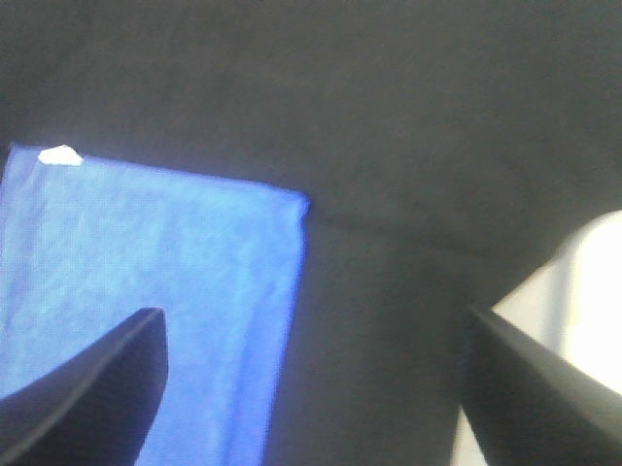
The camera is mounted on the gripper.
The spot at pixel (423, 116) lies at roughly 479mm from the camera.
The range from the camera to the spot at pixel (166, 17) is 510mm.
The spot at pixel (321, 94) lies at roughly 489mm from the camera.
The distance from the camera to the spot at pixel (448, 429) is 419mm.
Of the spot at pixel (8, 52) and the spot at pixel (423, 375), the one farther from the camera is the spot at pixel (8, 52).
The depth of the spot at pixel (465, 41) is 478mm.
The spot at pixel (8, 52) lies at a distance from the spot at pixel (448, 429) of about 566mm.
